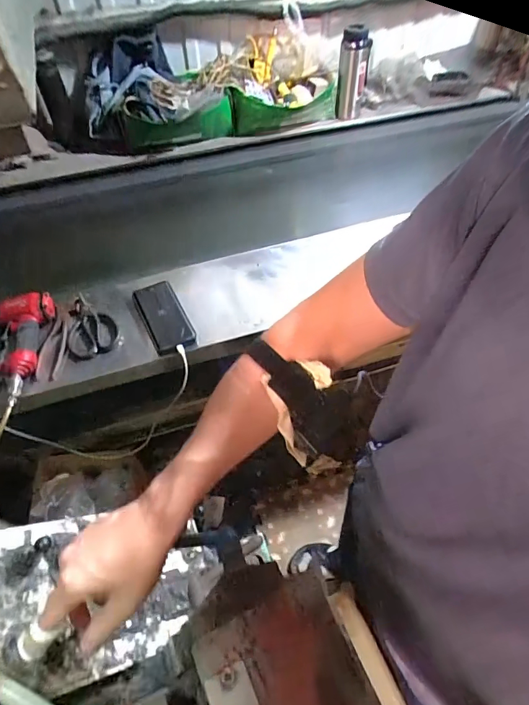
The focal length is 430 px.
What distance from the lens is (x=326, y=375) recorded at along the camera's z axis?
16.83 inches

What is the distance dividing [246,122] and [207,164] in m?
0.15

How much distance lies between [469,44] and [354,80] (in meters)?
0.39

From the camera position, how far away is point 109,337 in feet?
2.82

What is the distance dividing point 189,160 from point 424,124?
0.64 meters

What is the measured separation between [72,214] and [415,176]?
0.94 metres

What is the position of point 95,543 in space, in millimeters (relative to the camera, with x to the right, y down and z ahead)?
(-152, 171, 387)

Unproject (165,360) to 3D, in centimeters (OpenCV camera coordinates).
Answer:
(-19.4, 1.6, 84.2)

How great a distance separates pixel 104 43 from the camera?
3.387 feet

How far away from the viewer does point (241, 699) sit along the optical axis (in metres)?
0.31

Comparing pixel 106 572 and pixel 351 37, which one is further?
pixel 351 37

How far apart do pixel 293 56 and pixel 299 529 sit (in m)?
1.40

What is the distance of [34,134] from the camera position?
1.16 meters

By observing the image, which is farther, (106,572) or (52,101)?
(52,101)

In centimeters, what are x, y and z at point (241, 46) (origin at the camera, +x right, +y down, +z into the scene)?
(-6.0, -81.4, 114.9)

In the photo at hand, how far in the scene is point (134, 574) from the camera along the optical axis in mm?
368

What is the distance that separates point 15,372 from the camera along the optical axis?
78.7 centimetres

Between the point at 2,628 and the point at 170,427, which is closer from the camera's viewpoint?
the point at 2,628

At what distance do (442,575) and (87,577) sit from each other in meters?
0.28

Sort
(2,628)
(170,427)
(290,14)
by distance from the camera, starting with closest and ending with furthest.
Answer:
(2,628)
(290,14)
(170,427)

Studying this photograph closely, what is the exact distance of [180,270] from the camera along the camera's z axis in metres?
0.95

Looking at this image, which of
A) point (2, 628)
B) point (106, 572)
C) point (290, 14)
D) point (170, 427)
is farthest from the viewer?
point (170, 427)

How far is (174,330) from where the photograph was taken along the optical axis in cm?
85.6
